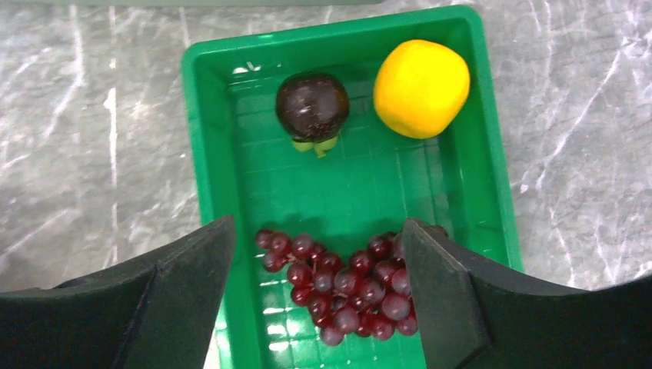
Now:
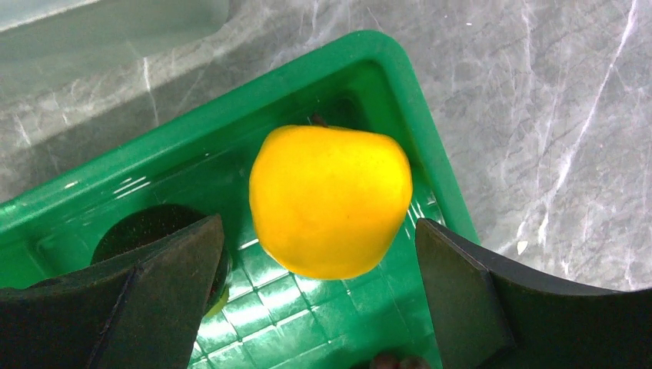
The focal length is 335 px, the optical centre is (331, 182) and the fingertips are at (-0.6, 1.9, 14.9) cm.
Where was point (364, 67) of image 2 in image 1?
[460, 25]
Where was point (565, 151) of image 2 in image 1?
[563, 132]
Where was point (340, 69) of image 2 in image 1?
[448, 19]
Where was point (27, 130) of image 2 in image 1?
[253, 27]
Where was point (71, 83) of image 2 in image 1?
[285, 9]
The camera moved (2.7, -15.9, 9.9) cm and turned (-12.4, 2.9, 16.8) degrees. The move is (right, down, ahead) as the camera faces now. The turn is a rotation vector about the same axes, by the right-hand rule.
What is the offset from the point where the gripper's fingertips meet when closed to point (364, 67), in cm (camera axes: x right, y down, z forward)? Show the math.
Same point in image 1: (460, 25)
Lens distortion: small
Corrected for the turn = (460, 25) rotated by (12.4, -2.9, -16.8) degrees = (390, -105)
Parallax in y = -105 - 67 = -172 px
Pixels from centre = -105 - 182 = -287 px
Depth = (focal length × move down - pixels from centre × move ahead) / parallax = (335 × (-15.9) - (-287) × 9.9) / (-172) = (-5326.5 - (-2841.3)) / (-172) = -2485.2 / (-172) = 14.4 cm
Right of the camera = (x - centre x) × depth / focal length = (364 - 331) × 14.4 / 335 = 1.4 cm
Down from the camera = (y - centre y) × depth / focal length = (67 - 182) × 14.4 / 335 = -4.9 cm
From the fingertips = (right, down, depth) - fingertips = (1.4, -4.9, 14.4) - (-0.6, 1.9, 14.9) = (2.0, -6.8, -0.5) cm
Would closing now pinch that exact spot? no
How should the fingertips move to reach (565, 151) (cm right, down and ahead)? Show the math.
Same point in image 1: (563, 132)
Lens distortion: small
Corrected for the turn = (563, 132) rotated by (12.4, -2.9, -16.8) degrees = (520, -9)
Parallax in y = -9 - 151 = -160 px
Pixels from centre = -9 - 182 = -191 px
Depth = (focal length × move down - pixels from centre × move ahead) / parallax = (335 × (-15.9) - (-191) × 9.9) / (-160) = (-5326.5 - (-1890.9)) / (-160) = -3435.6 / (-160) = 21.5 cm
Right of the camera ≈ 15.2 cm
Down from the camera ≈ -2.1 cm
From the fingertips = (right, down, depth) - fingertips = (15.2, -2.1, 21.5) - (-0.6, 1.9, 14.9) = (15.8, -4.0, 6.6) cm
Would closing now pinch that exact spot? no
